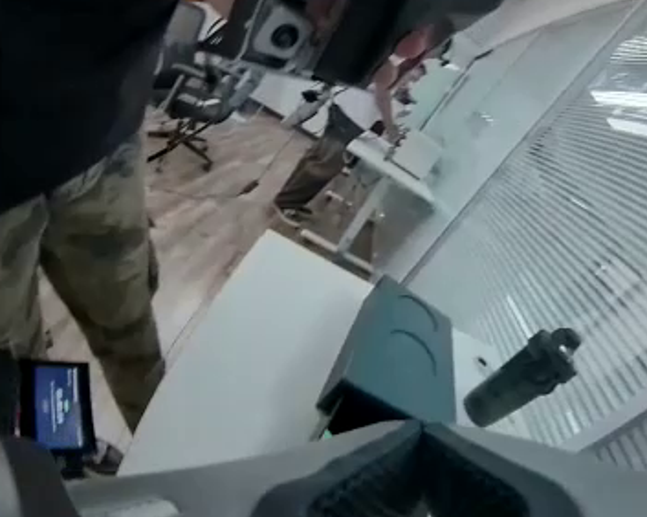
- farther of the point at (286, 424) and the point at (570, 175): the point at (570, 175)
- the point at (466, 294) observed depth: 91.0 cm
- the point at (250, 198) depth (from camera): 211.7 cm
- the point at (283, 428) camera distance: 27.4 cm
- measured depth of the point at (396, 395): 27.4 cm
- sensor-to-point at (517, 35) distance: 193.7 cm
